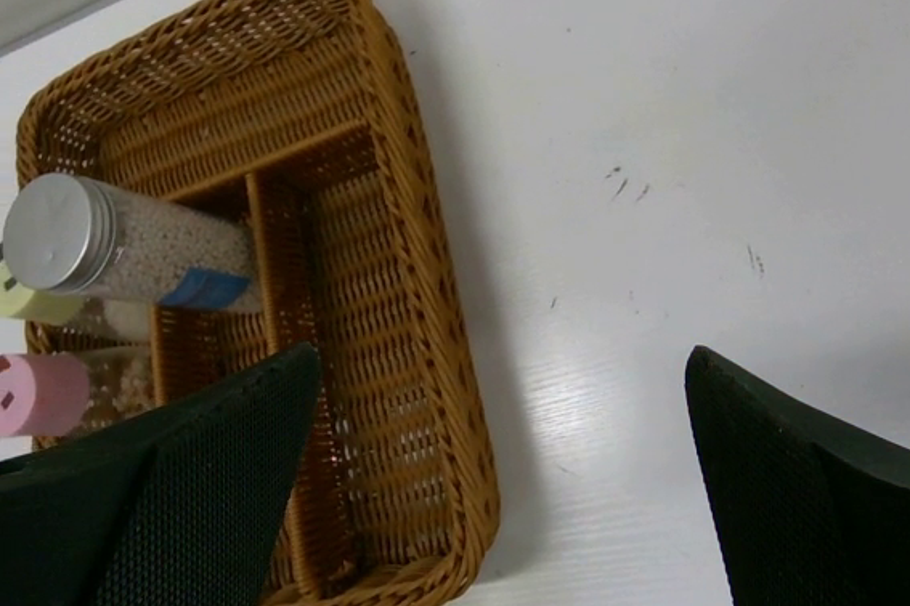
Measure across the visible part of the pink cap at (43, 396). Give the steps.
Real size ≈ 4.5 cm
Edge pixels: (43, 355), (43, 435)
Size in the image = 435 − 355 = 80 px
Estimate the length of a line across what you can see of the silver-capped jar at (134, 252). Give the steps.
Real size ≈ 5.3 cm
Edge pixels: (128, 298), (142, 196)
Size in the image = √((142 − 128)² + (298 − 196)²) = 103 px
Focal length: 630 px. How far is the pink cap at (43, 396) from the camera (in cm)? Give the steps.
Depth = focal length × real size ÷ size in the image = 630 × 4.5 ÷ 80 = 35.4 cm
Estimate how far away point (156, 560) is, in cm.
8.5
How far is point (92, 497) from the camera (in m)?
0.072
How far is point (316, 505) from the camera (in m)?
0.357
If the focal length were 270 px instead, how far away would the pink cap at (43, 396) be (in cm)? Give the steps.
Depth = focal length × real size ÷ size in the image = 270 × 4.5 ÷ 80 = 15.2 cm
